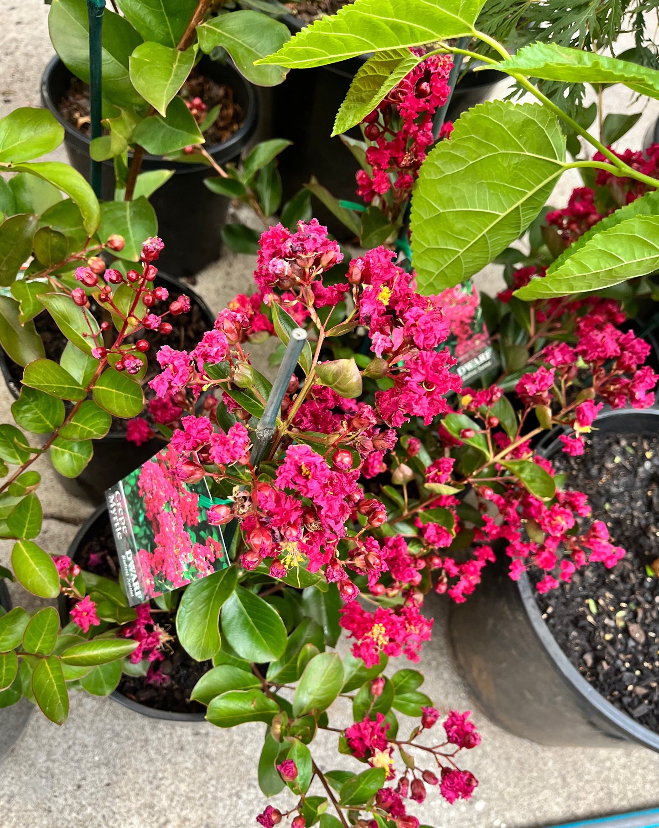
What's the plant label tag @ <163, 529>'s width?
8.5 centimeters

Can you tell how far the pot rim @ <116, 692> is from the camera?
71.9 centimeters

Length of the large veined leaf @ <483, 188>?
12.1 centimeters

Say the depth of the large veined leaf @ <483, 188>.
52.7 centimeters

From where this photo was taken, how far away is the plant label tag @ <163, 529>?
59.5 centimeters

